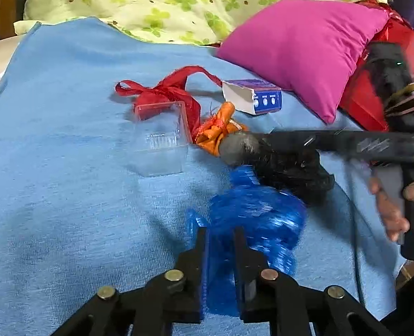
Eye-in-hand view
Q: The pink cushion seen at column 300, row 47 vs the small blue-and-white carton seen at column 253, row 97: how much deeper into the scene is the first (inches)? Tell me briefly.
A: Around 3.4 inches deeper.
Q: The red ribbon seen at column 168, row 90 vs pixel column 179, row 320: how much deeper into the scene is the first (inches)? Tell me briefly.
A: Around 8.7 inches deeper.
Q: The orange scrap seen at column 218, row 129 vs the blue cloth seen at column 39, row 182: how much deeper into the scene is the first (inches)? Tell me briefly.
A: Around 3.0 inches deeper.
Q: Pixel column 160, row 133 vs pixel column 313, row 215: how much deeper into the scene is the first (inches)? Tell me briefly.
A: Around 1.9 inches deeper.
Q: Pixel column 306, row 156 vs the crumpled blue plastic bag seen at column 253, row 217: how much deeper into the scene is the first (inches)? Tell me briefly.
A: Around 2.9 inches deeper.
